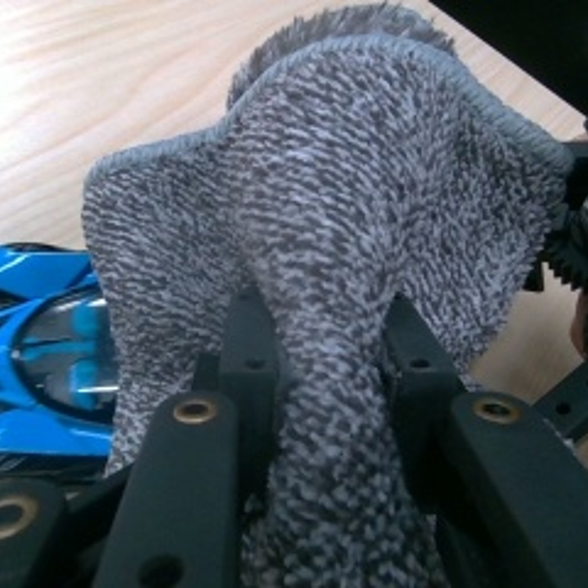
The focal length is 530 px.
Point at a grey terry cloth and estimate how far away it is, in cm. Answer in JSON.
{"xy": [334, 246], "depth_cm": 8.5}
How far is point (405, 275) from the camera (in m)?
0.100
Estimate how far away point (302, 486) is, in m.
0.071
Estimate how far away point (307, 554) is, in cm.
6.9
